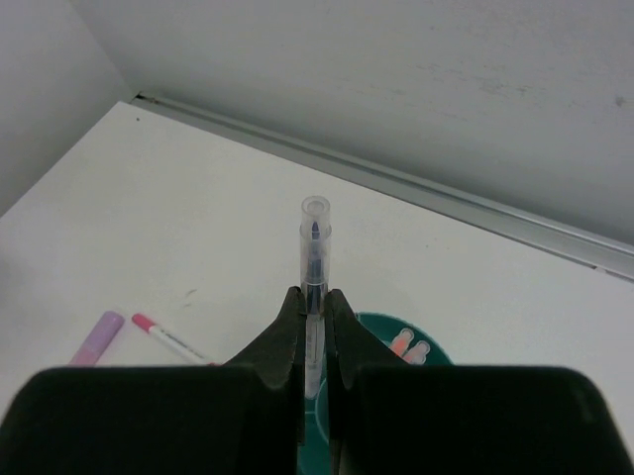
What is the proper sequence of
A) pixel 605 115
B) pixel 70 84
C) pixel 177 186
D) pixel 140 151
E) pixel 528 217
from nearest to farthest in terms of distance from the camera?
pixel 605 115 → pixel 528 217 → pixel 177 186 → pixel 140 151 → pixel 70 84

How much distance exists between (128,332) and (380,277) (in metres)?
0.29

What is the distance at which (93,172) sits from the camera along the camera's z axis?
581mm

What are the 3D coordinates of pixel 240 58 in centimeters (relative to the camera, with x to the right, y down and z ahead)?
(-11.4, -24.9, 52.5)

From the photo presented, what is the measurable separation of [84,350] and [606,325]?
54.1cm

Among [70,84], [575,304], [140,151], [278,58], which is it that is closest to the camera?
[575,304]

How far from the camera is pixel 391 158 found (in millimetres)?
529

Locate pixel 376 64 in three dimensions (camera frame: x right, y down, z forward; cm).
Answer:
(5.7, -19.4, 42.3)

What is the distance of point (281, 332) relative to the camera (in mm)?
101

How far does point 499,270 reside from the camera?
1.349 feet

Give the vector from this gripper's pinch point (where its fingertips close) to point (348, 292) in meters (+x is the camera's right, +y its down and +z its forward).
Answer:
(0.029, 0.033, 0.277)

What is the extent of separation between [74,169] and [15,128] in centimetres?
13.4

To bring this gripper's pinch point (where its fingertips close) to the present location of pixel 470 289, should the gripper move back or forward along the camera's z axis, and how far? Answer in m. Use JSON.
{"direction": "forward", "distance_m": 0.258}

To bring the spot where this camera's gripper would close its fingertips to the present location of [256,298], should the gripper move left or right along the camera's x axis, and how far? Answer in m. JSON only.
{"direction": "left", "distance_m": 0.074}

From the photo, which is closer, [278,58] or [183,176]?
[278,58]

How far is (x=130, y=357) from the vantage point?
0.43 m

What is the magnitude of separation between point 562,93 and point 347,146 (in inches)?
10.93

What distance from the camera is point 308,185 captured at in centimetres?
50.7

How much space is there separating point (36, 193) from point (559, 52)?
684 mm

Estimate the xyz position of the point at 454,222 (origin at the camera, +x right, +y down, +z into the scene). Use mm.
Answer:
(149, -23, 447)

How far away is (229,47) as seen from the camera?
1.698ft

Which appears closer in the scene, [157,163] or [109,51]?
[157,163]

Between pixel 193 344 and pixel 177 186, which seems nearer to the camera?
pixel 193 344

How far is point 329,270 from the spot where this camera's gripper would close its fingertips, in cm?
29.3

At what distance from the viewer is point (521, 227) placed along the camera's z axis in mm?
447

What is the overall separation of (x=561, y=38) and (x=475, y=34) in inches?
2.70

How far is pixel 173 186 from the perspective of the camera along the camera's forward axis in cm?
54.2
